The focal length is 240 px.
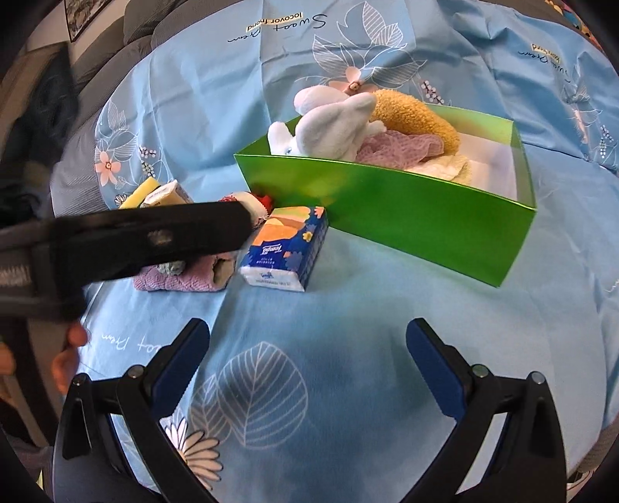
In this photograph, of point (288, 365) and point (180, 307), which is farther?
point (180, 307)

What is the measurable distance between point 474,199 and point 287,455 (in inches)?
7.11

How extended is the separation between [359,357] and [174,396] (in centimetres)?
10.5

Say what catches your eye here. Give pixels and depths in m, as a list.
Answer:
- light blue printed cloth (348,309): 0.158 m
- green box (406,216): 0.152 m
- white-blue plush bunny (329,124): 0.156 m
- tissue pack (286,247): 0.176 m
- pink cloth (181,279): 0.199 m
- yellow plush (418,115): 0.182 m

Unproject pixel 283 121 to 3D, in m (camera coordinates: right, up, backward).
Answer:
(-0.044, 0.211, -0.338)

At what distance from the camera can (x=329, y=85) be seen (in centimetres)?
29.6

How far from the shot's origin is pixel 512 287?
129 mm

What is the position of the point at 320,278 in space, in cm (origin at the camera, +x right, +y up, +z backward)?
(0.7, -2.0, -18.2)

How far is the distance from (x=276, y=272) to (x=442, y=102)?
1.273 ft

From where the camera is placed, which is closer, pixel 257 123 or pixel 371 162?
pixel 371 162

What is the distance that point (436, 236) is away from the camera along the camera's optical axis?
145 mm

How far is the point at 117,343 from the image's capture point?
18.4 centimetres

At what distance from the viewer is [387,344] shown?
0.134 meters

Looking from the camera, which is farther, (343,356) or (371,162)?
(371,162)

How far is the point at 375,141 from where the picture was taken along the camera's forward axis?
8.29 inches

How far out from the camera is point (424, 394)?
4.19 inches

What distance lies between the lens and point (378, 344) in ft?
0.444

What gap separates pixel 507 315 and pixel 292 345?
15.1 centimetres
